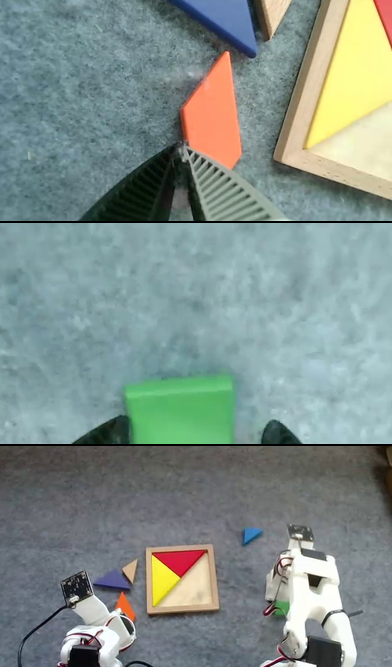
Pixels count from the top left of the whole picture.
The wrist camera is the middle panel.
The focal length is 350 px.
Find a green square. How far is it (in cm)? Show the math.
Location: (181, 422)
Edge pixels: (131, 431), (233, 422)
Span in pixels = sqrt((233 - 131)**2 + (431 - 422)**2) = 102 px
Physical span ~ 3.4 cm
Depth = focal length * physical span / span in pixels = 350 * 3.4 / 102 = 11.7 cm
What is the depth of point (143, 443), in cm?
12.1
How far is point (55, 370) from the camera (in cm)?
12.0
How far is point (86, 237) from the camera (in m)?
0.101
